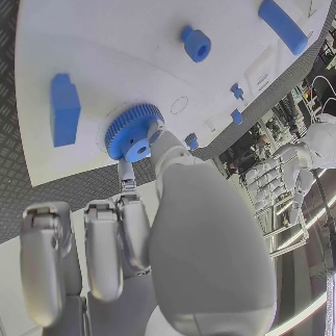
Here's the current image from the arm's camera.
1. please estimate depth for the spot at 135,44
roughly 0.071 m
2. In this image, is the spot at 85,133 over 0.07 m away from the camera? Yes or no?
yes
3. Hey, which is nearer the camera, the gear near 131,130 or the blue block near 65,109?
the blue block
